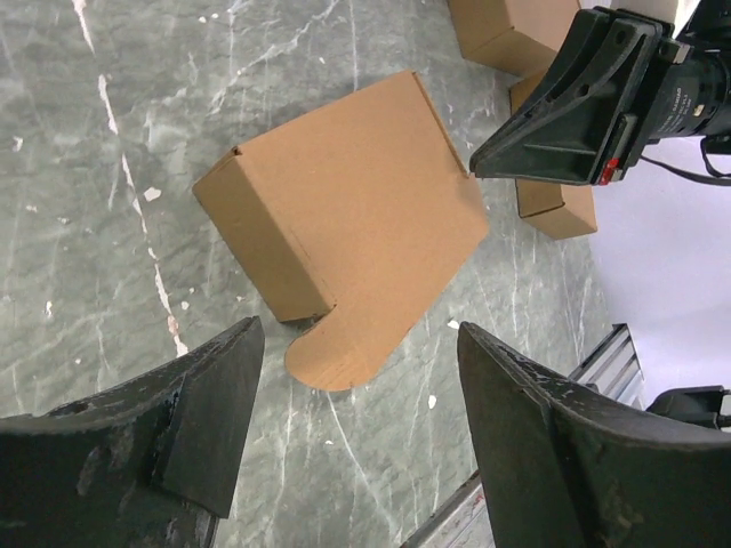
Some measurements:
Check whether the point at (114, 454) lies at a greater depth than the point at (479, 312).
a. Yes
b. No
=> b
Could you work out the distance between the point at (479, 312) and the point at (723, 274)?
a. 16.3 inches
b. 9.3 inches
=> a
Can you measure the point at (114, 454) to the point at (538, 172)?
a. 12.2 inches
b. 44.9 inches
c. 23.4 inches
d. 6.4 inches
=> a
Looking at this photo, what's the depth of the point at (426, 321)?
a. 8.9 inches
b. 22.7 inches
c. 14.2 inches
=> c
